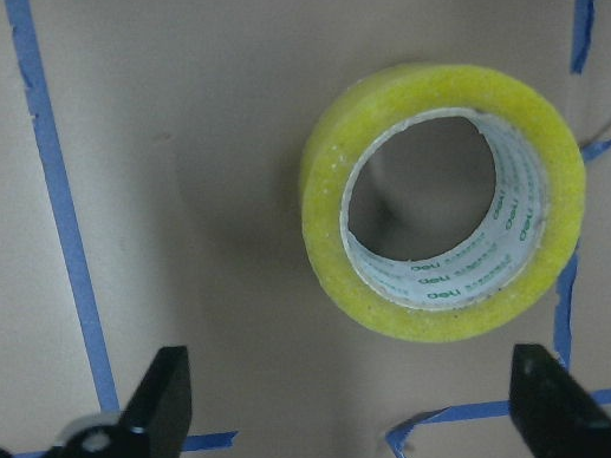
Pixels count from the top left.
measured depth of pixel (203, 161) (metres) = 0.251
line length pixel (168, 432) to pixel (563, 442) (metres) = 0.085
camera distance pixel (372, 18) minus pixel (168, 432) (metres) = 0.111
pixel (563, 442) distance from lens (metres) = 0.114
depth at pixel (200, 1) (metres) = 0.230
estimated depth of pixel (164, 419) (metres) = 0.121
